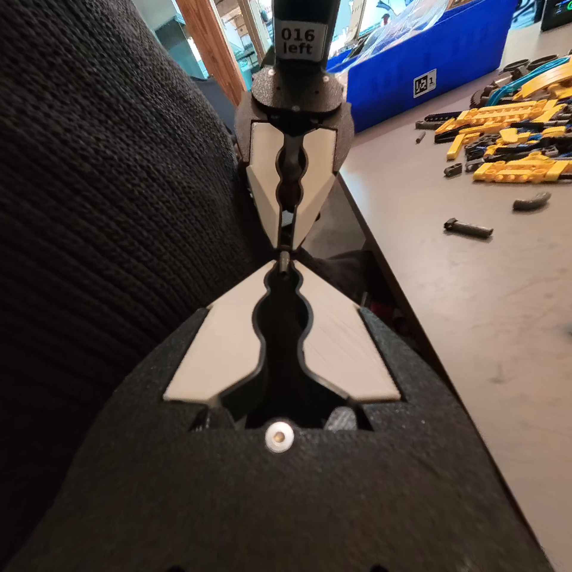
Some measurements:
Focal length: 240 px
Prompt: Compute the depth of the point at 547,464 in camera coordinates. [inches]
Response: Approximately 3.5 inches

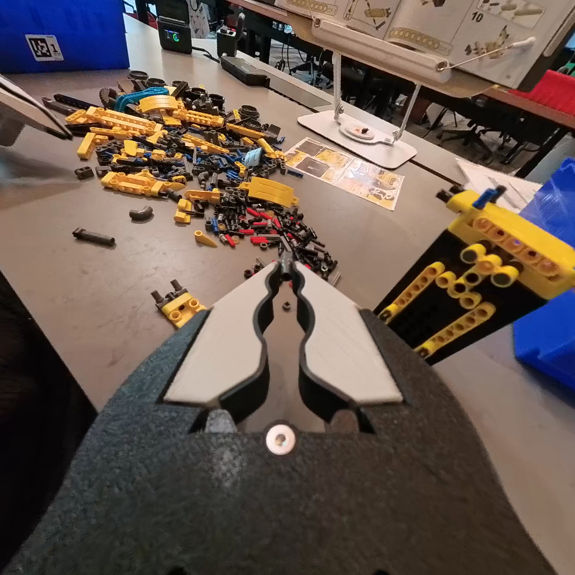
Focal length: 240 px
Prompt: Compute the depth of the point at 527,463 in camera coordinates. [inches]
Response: Approximately 6.6 inches

